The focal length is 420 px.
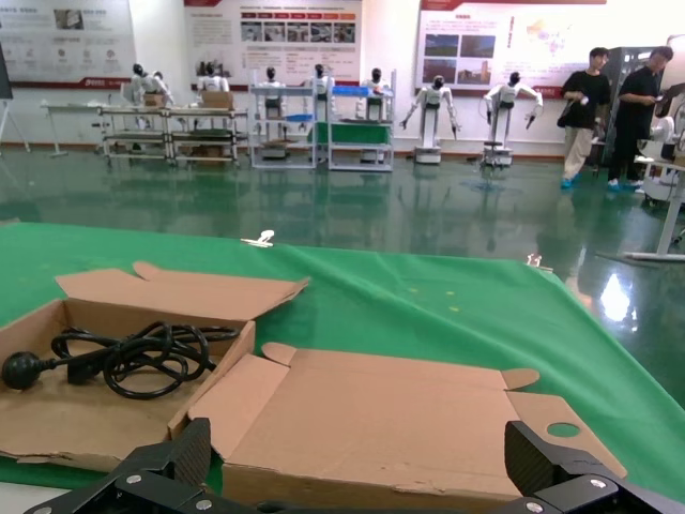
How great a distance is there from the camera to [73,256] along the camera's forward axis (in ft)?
2.499

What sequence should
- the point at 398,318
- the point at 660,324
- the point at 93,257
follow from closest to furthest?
1. the point at 398,318
2. the point at 93,257
3. the point at 660,324

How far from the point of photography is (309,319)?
23.18 inches

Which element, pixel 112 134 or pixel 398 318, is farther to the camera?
pixel 112 134

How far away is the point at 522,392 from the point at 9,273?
783 millimetres

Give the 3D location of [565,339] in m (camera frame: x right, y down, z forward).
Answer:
(0.294, 0.108, 0.554)

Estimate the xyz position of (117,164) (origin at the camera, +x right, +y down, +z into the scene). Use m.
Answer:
(-2.821, -1.173, 5.166)

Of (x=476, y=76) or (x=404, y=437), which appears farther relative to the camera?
(x=476, y=76)

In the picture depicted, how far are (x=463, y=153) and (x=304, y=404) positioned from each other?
5871 mm

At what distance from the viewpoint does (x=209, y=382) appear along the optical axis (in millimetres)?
367

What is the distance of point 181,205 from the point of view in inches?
142.78

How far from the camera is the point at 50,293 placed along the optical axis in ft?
2.044

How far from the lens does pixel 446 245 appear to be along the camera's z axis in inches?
114.40

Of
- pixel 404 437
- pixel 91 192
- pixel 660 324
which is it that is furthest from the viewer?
pixel 91 192

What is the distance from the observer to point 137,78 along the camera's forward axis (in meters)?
5.328

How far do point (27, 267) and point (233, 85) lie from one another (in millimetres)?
5711

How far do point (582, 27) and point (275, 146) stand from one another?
4111mm

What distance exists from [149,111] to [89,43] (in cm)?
150.3

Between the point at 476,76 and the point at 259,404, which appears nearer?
the point at 259,404

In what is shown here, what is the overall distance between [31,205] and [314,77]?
11.135ft

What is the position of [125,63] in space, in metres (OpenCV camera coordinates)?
(-2.932, -2.616, 5.562)

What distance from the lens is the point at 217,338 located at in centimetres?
46.5

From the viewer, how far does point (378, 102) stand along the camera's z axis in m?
5.050
